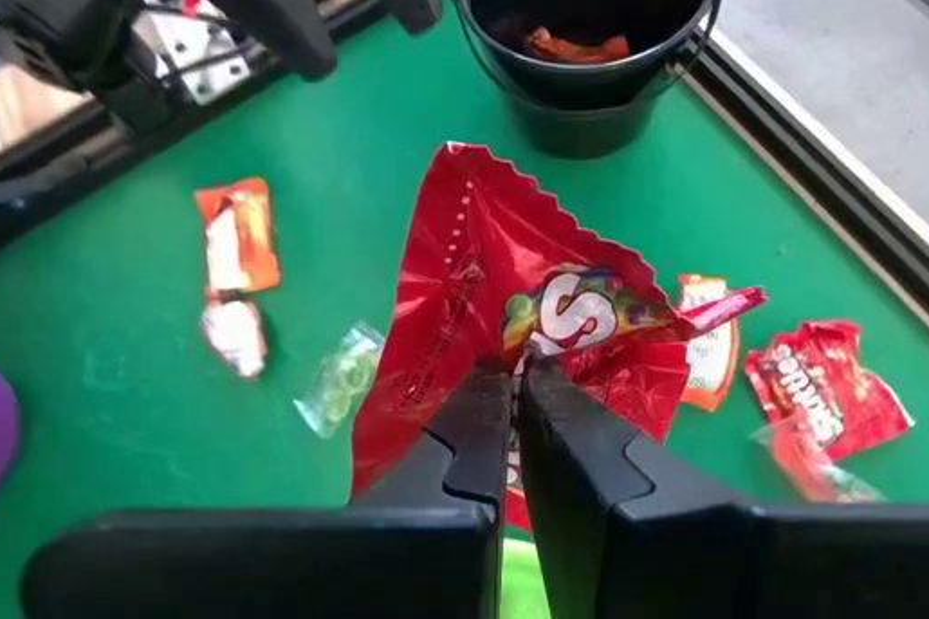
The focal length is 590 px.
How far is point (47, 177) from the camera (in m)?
0.462
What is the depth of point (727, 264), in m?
0.381
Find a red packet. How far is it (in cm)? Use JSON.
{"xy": [809, 378], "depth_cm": 33.8}
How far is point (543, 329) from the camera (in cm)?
11.1
